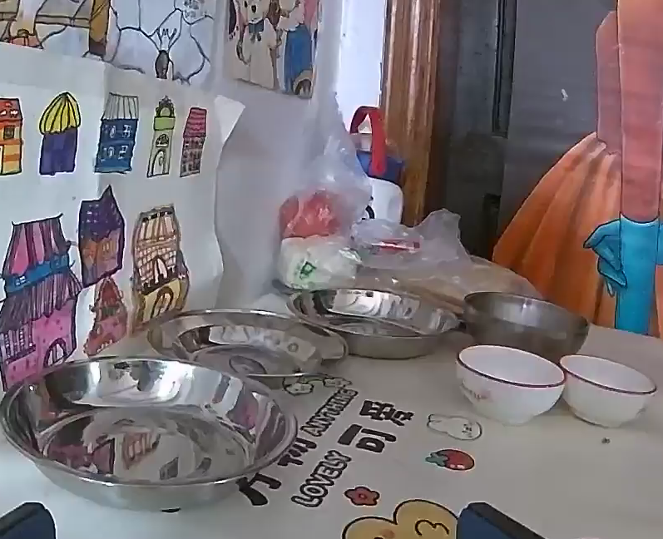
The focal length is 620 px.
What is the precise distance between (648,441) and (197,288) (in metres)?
0.420

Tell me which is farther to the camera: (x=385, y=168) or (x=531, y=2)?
(x=531, y=2)

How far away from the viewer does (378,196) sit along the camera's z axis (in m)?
0.804

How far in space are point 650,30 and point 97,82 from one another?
0.956 meters

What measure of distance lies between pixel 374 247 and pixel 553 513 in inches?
16.90

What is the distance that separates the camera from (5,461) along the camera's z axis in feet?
0.995

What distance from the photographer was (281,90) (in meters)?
0.715

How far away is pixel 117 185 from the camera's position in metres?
0.452

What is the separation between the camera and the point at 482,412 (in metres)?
0.463

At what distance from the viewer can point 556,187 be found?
41.13 inches

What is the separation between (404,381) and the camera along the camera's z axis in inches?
20.24

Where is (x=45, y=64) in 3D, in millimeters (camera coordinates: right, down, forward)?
(-177, -137, 354)

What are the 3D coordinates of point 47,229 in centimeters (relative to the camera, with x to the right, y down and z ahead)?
(-18.4, -3.1, 37.9)

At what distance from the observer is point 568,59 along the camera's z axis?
99.8 centimetres

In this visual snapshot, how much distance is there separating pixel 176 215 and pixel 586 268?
781mm

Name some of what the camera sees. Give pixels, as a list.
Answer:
- steel bowl (528, 321)

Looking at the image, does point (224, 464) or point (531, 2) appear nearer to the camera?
point (224, 464)

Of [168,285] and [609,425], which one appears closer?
[609,425]
